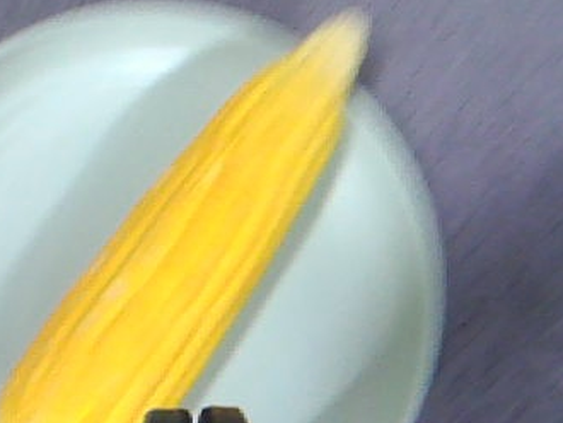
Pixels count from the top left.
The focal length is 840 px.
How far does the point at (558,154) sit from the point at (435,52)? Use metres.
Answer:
0.070 metres
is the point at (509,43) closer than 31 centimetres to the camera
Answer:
no
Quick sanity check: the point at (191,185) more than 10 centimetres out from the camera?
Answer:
yes
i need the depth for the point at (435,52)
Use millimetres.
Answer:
386 millimetres
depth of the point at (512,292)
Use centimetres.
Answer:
35.2 centimetres
